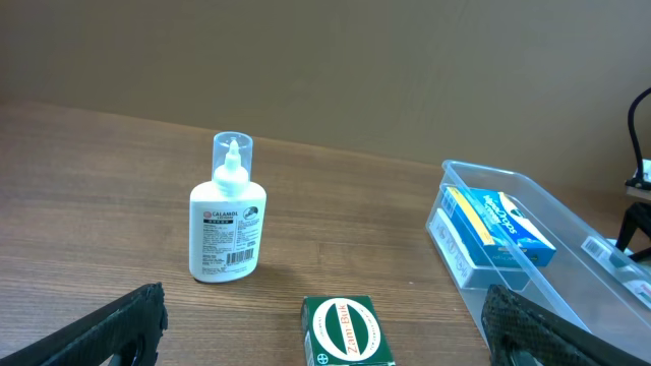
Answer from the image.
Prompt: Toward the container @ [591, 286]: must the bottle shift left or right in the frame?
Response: Right

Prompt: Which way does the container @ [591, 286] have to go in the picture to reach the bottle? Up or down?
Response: Up

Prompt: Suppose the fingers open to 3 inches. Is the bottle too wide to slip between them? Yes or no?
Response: No

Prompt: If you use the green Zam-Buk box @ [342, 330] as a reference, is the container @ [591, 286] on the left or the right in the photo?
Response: Right

